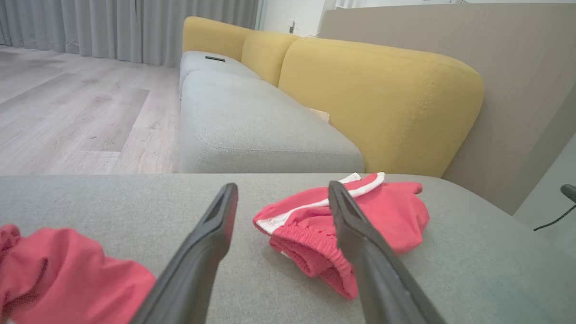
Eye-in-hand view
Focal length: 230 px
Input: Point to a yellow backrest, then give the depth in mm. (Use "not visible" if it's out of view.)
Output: (382, 97), 798mm
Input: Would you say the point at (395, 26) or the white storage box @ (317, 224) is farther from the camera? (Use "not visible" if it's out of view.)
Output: not visible
